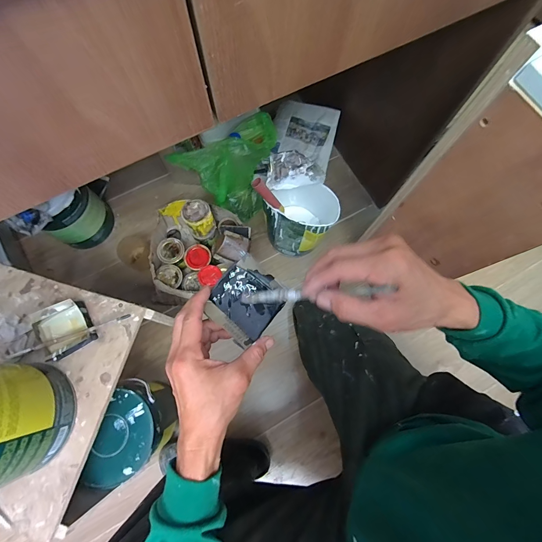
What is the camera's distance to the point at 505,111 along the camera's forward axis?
322 millimetres

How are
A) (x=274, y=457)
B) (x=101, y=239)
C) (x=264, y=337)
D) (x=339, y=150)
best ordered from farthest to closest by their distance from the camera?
(x=339, y=150) → (x=101, y=239) → (x=274, y=457) → (x=264, y=337)

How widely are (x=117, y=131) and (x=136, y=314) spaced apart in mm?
338

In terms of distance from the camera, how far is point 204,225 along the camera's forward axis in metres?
0.734

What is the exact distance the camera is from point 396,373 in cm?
55.1

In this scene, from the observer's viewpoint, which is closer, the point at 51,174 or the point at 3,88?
the point at 3,88

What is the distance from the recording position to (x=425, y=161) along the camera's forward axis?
1.498 feet

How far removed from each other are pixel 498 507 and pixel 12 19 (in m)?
0.459

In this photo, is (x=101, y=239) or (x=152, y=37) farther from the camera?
(x=101, y=239)

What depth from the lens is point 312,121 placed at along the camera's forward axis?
0.851 m

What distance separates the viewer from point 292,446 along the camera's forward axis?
2.388ft

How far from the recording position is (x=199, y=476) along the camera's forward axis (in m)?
0.269

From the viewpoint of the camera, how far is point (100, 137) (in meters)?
0.252

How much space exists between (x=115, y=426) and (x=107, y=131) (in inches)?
21.25

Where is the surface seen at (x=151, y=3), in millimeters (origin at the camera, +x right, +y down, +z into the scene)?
(-76, -171, 187)

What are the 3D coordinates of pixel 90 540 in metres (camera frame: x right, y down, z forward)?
(-0.417, 0.621, 0.681)

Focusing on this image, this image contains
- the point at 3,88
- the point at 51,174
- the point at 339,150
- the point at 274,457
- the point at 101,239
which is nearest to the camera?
the point at 3,88

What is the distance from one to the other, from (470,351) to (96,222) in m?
0.882

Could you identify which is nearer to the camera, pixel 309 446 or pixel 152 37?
pixel 152 37

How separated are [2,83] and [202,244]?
0.629m

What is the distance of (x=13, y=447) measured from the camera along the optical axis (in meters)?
0.355

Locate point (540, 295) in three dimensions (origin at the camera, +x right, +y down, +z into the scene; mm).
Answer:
(773, 69, 838)

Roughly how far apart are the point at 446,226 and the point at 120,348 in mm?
581
